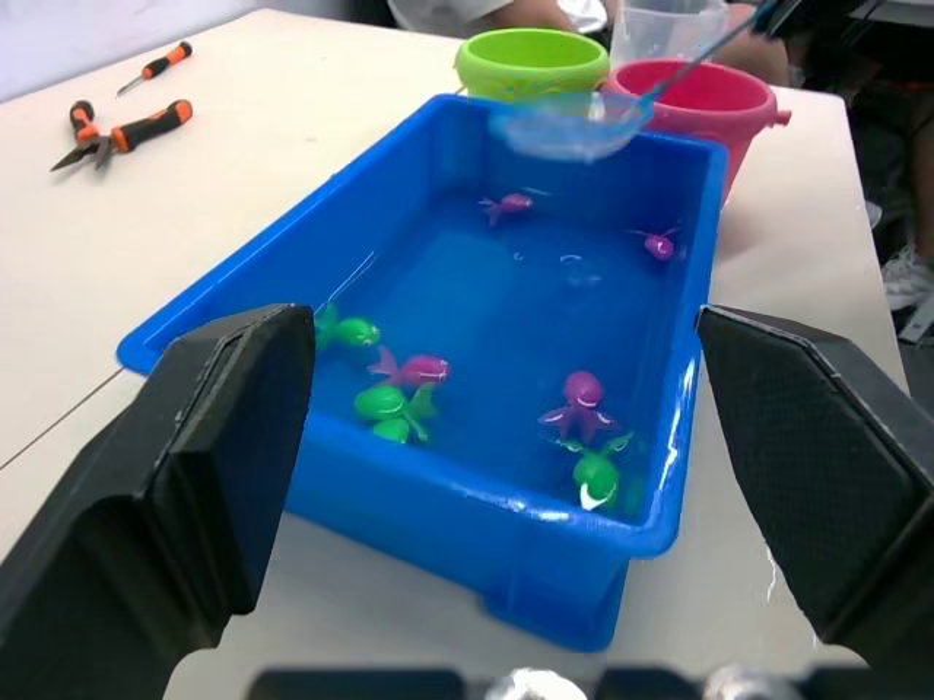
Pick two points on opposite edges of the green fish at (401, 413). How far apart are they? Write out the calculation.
Real size ≈ 3.2 cm
Endpoints: (361, 415), (435, 412)
Size in the image = √((435 - 361)² + (415 - 412)²) = 74 px
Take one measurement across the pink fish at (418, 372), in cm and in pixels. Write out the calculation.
Real size ≈ 3.3 cm
Endpoints: (378, 363), (445, 378)
Size in the image = √((445 - 378)² + (378 - 363)²) = 69 px
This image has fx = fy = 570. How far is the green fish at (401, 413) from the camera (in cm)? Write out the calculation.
Distance from the camera = focal length · real size / size in the image = 570 · 3.2 / 74 = 24.6 cm
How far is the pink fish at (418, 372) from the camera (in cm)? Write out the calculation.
Distance from the camera = focal length · real size / size in the image = 570 · 3.3 / 69 = 27.3 cm
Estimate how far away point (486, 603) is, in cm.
20.3
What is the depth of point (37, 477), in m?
0.24
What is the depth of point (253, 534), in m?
0.07
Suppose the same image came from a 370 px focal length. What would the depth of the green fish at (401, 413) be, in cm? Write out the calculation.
Distance from the camera = focal length · real size / size in the image = 370 · 3.2 / 74 = 16.0 cm
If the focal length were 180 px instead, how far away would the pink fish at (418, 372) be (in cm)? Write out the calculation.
Distance from the camera = focal length · real size / size in the image = 180 · 3.3 / 69 = 8.6 cm
